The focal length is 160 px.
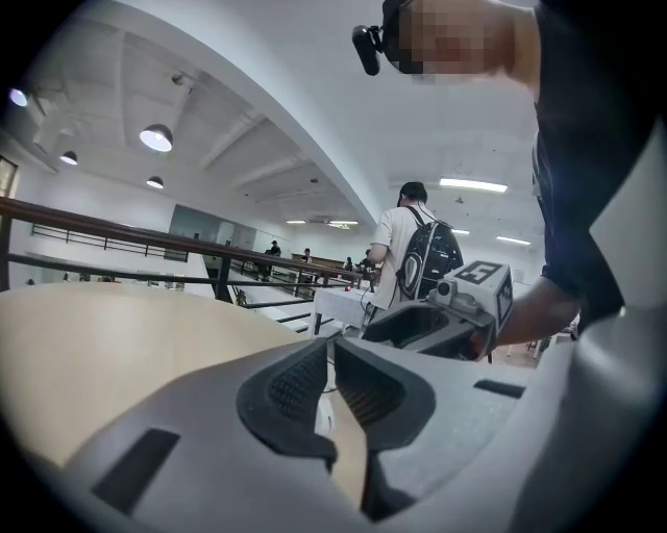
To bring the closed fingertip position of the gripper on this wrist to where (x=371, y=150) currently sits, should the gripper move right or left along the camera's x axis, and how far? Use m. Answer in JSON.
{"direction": "right", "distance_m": 0.724}

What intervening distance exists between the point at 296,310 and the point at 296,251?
148.35 inches

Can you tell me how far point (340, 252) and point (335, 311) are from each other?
4845 millimetres

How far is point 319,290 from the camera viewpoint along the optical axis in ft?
4.984

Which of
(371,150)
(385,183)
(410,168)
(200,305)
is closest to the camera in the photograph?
(200,305)

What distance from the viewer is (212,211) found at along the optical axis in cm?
483.2

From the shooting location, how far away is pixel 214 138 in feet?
8.868

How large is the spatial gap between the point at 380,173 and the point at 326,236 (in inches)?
141.07

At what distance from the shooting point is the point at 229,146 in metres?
3.046

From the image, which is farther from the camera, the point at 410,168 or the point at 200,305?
the point at 410,168

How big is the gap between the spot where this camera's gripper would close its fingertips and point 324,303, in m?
1.405

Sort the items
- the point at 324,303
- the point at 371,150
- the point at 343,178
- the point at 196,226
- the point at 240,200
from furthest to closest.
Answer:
1. the point at 240,200
2. the point at 196,226
3. the point at 371,150
4. the point at 343,178
5. the point at 324,303

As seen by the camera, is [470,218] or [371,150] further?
[470,218]

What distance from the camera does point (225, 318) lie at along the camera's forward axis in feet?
1.558

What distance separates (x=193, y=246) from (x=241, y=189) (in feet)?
21.234

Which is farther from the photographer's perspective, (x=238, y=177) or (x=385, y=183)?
(x=238, y=177)

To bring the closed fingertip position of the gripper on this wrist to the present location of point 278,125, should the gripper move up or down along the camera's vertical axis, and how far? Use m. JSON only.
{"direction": "up", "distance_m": 1.274}

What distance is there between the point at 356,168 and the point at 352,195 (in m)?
0.425

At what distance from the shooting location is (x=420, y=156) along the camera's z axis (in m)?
2.582

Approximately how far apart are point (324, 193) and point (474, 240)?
5709 mm

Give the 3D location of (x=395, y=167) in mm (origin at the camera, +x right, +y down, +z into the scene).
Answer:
(1416, -2245, 3124)

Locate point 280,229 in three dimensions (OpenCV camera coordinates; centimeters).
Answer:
(-248.0, -166.6, 709.1)

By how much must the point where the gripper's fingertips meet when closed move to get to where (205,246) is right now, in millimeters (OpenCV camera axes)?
(-711, -156, 614)

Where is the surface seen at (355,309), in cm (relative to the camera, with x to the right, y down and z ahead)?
(19.1, 38.7, 131.3)

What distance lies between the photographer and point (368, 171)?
100.43 inches

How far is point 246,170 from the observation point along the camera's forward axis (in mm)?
4224

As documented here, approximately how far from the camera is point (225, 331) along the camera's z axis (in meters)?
0.408
